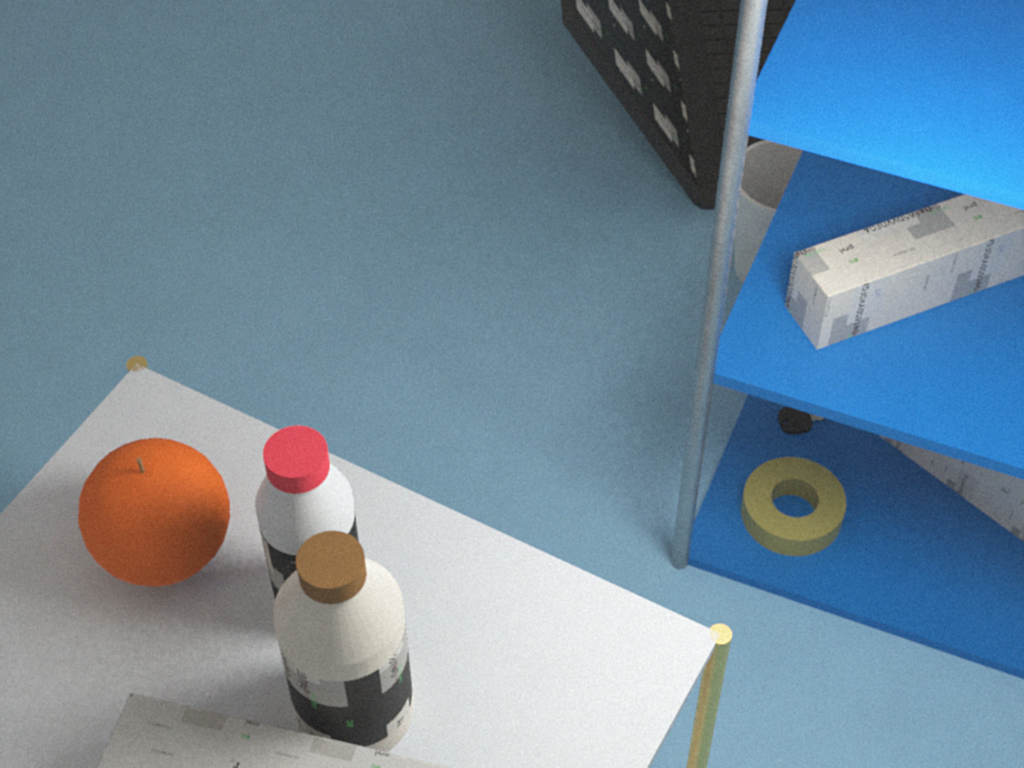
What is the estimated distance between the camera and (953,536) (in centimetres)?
113.5

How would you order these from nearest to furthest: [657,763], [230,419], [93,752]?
[93,752] < [230,419] < [657,763]

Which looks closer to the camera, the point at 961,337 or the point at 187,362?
the point at 961,337

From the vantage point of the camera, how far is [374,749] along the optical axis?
0.782m

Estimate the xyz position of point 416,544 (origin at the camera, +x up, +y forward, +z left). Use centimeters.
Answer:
(-8.6, 90.0, 5.1)

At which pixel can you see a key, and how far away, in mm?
(796, 421), 1193 mm

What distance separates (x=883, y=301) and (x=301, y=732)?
42.3cm

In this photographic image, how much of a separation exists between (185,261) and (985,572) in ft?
2.104

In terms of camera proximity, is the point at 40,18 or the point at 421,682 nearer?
the point at 421,682

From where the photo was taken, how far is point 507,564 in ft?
2.924

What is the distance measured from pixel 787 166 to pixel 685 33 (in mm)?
250

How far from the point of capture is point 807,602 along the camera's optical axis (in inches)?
43.69

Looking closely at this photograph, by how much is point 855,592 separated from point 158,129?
697mm

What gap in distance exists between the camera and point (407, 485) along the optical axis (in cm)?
117.5

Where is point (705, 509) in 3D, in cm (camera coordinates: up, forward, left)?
(-8.6, 115.0, -13.3)

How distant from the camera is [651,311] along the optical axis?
4.187 ft

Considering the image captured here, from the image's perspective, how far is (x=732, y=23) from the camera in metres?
1.469

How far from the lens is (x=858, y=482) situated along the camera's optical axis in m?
1.164
